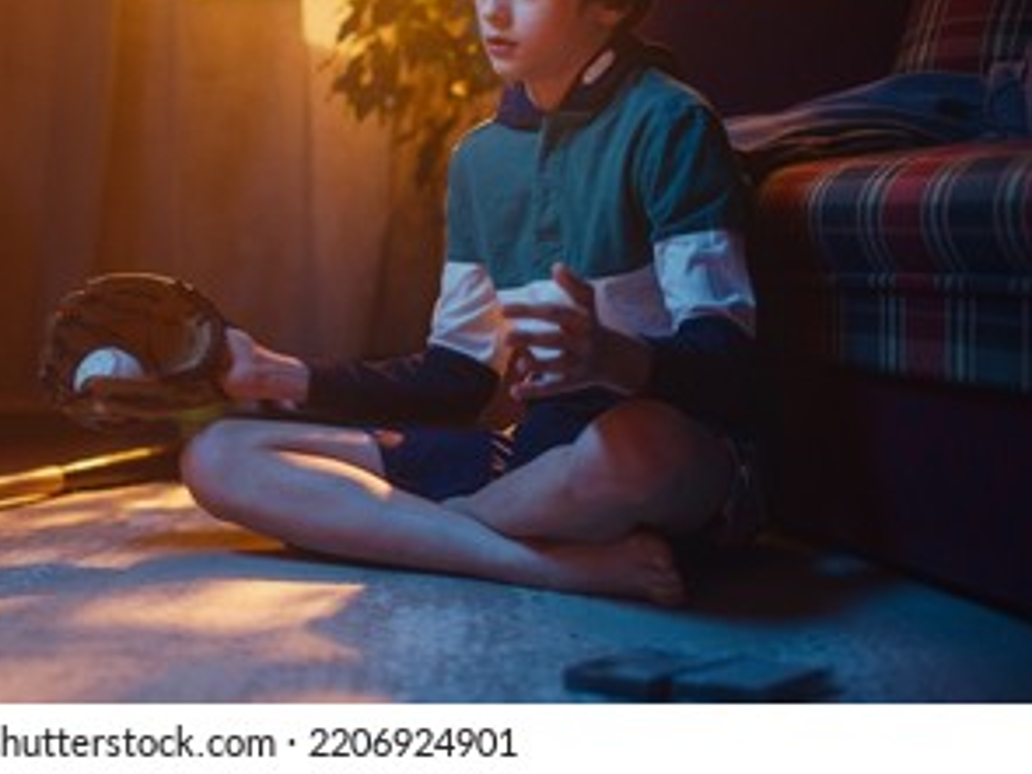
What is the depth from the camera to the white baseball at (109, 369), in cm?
178.7
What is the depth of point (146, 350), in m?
1.811
